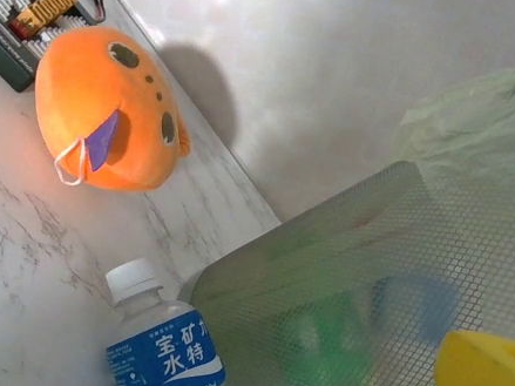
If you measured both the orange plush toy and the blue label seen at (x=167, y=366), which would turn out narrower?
the blue label
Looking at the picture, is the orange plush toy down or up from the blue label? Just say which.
up
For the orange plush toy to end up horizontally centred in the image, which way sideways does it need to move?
right
